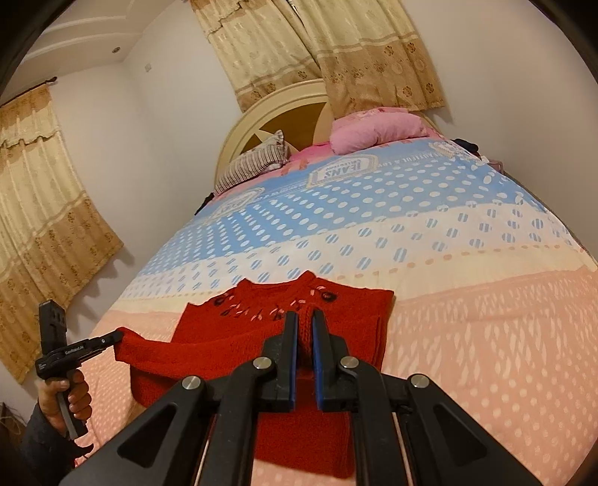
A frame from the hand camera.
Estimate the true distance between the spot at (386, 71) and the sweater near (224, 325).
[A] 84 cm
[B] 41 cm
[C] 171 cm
C
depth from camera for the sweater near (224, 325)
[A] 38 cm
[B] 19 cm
A
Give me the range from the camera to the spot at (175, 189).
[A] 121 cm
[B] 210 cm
B
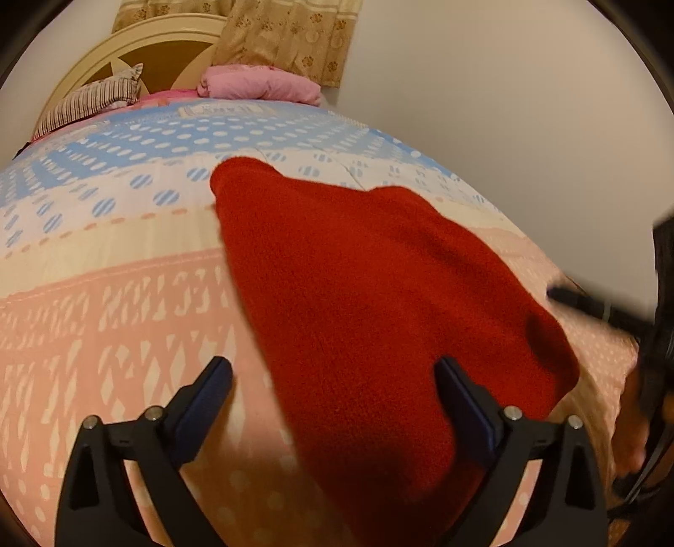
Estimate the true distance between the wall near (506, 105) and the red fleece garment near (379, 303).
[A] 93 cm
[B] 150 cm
B
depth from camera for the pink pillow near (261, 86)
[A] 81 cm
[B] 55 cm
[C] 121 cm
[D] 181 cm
A
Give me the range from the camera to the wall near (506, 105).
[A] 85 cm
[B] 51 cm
A
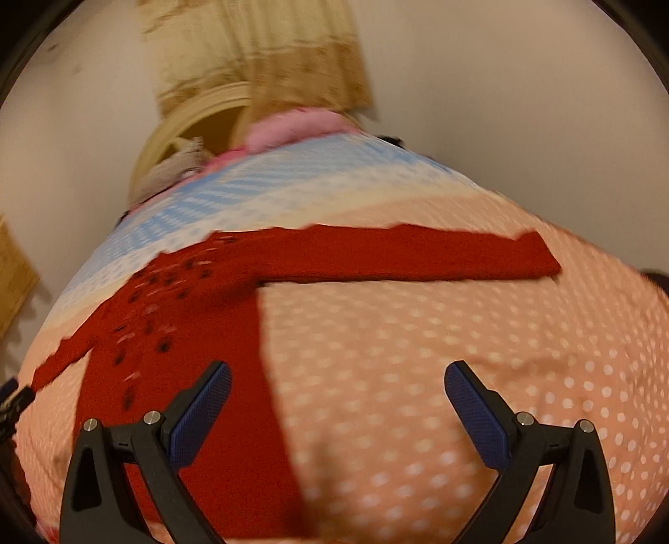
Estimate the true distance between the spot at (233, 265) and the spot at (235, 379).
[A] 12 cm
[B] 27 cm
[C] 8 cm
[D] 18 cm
D
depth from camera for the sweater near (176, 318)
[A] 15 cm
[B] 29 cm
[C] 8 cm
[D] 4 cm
B
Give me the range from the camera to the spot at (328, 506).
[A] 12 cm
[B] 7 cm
A
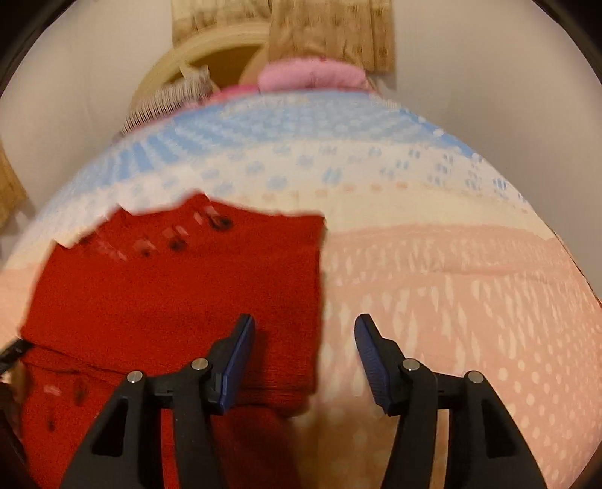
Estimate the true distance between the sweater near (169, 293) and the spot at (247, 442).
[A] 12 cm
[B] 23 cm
A
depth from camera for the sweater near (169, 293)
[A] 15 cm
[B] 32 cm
A
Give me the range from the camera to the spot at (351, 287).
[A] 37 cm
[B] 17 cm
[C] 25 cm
B
